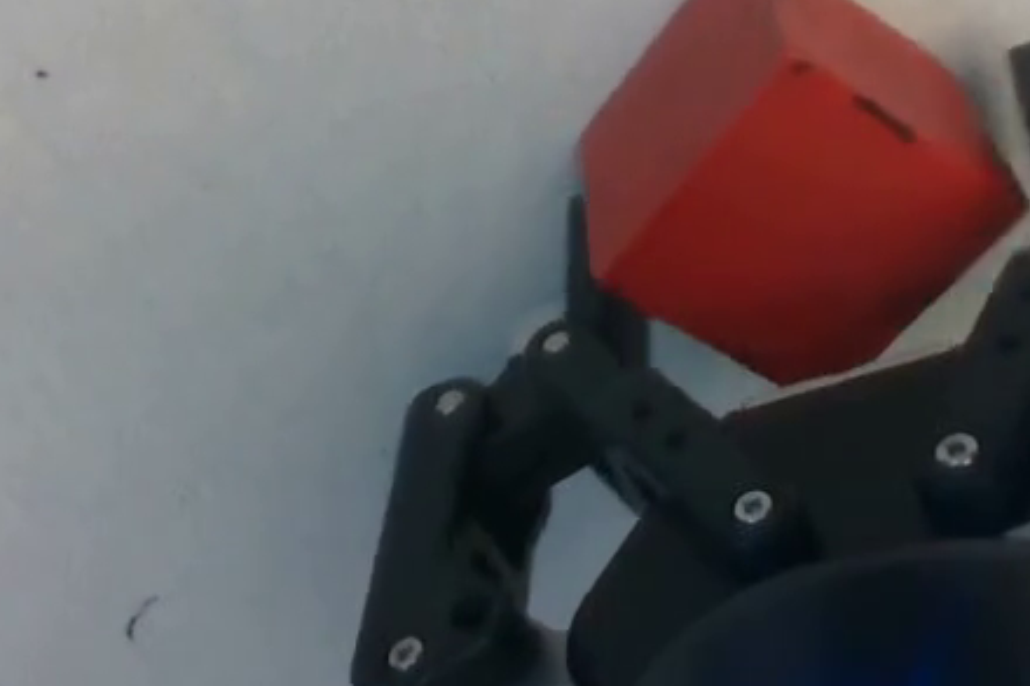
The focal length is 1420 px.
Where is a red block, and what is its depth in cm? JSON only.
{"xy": [797, 179], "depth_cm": 20.9}
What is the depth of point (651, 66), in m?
0.243
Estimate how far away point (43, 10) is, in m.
0.240
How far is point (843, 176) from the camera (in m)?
0.209
